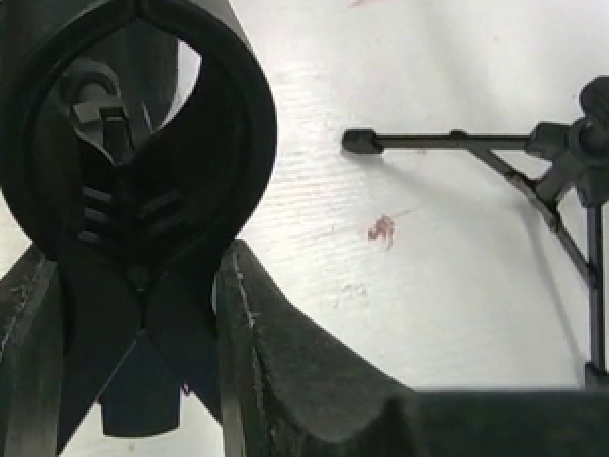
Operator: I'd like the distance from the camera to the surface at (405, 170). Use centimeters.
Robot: Approximately 44.3 cm.
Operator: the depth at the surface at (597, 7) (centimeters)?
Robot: The surface at (597, 7) sits about 47.3 cm away.
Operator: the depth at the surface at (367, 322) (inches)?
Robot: Roughly 16.5 in.
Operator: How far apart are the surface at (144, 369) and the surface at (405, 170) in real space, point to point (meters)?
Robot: Close to 0.311 m.
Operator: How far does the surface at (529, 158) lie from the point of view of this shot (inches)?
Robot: Depth: 17.5 in.
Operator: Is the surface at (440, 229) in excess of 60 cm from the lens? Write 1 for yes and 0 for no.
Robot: 0
